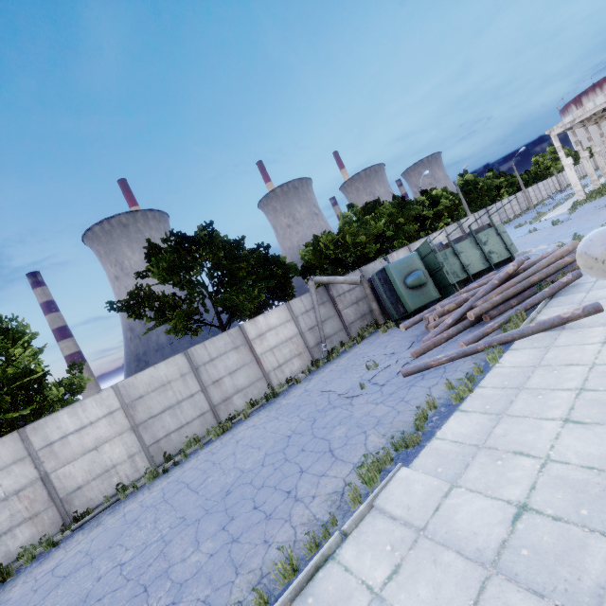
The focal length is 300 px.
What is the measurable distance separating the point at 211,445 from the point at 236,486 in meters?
4.24

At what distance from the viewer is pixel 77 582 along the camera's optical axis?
7027 mm

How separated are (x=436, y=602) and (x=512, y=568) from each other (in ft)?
3.12

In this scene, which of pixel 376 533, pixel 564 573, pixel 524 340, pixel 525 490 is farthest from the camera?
pixel 524 340

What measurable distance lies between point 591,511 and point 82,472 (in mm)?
13966

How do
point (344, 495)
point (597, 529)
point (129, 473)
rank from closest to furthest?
point (597, 529) < point (344, 495) < point (129, 473)

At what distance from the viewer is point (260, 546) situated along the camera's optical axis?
18.2 ft

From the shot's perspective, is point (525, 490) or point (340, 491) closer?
point (525, 490)

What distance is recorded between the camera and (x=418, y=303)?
50.9 ft

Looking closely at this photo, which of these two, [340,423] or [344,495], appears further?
[340,423]

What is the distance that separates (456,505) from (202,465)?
8508mm

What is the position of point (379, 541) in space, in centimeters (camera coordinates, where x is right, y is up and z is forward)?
(115, -359, 457)

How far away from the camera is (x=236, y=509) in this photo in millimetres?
6977

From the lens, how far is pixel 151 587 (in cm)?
580

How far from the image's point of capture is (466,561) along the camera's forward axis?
3.77 meters

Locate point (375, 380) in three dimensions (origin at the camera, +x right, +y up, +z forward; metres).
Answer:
(2.53, -2.69, 10.58)

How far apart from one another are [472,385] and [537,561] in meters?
4.47

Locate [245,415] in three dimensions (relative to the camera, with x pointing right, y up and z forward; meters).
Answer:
(-2.46, -4.81, 13.00)

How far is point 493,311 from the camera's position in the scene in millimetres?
11156

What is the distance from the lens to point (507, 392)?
21.8ft

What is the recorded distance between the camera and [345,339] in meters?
18.1

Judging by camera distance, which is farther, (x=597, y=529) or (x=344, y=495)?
(x=344, y=495)

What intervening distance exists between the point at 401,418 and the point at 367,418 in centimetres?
107
